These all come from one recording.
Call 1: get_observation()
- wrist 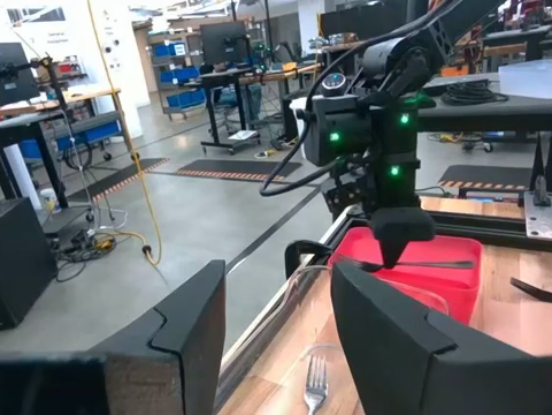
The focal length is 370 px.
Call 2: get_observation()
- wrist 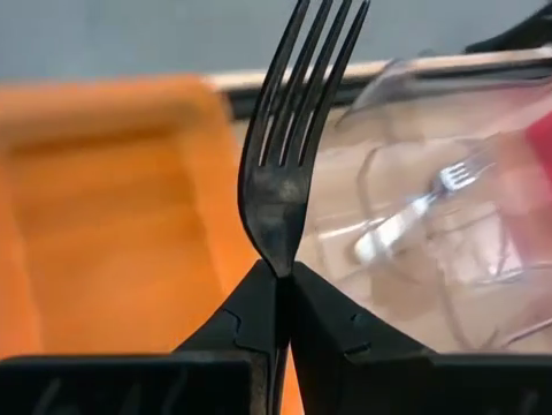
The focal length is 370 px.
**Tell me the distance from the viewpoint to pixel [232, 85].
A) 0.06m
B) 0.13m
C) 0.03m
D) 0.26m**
D

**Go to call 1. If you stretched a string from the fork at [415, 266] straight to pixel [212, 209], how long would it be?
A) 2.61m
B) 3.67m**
A

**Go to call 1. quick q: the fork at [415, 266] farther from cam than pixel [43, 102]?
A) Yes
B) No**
B

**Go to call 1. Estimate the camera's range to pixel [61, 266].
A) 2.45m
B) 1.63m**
A

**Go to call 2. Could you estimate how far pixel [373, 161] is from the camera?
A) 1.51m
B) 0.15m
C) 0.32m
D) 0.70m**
C

